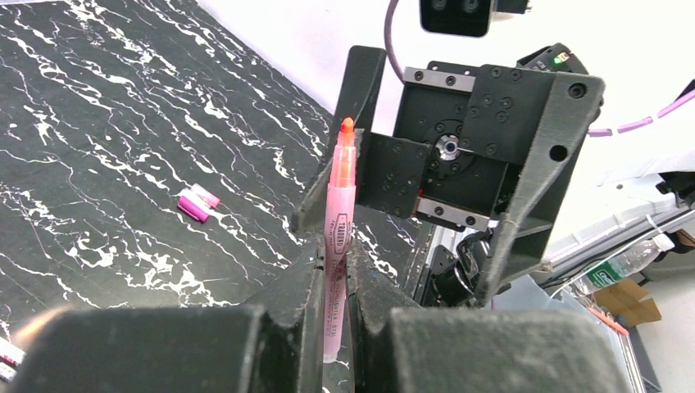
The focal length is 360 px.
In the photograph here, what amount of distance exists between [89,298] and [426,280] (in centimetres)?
47.1

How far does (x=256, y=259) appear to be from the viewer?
1.495 ft

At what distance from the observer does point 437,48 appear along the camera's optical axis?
2.200 ft

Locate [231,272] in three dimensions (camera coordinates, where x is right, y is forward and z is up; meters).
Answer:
(-0.132, 0.428, -0.087)

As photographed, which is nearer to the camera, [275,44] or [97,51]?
[97,51]

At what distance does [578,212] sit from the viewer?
0.44 metres

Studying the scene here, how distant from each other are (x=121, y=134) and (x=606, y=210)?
2.045 ft

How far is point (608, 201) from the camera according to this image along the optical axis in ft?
1.41

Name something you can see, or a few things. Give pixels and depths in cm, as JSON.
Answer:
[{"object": "pink-red pen", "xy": [338, 222], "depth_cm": 13.5}]

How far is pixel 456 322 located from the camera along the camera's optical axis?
33mm

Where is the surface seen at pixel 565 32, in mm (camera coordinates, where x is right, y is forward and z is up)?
(379, 590, 283)

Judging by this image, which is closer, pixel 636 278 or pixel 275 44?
pixel 275 44

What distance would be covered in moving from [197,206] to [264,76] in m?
0.38

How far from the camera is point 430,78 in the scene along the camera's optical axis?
21.3 centimetres

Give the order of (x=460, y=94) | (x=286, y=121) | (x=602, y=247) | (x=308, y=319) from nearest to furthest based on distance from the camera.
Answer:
(x=308, y=319), (x=460, y=94), (x=286, y=121), (x=602, y=247)

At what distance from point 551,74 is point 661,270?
3001 millimetres

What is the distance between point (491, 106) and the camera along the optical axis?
19.5 cm

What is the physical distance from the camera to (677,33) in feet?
1.80
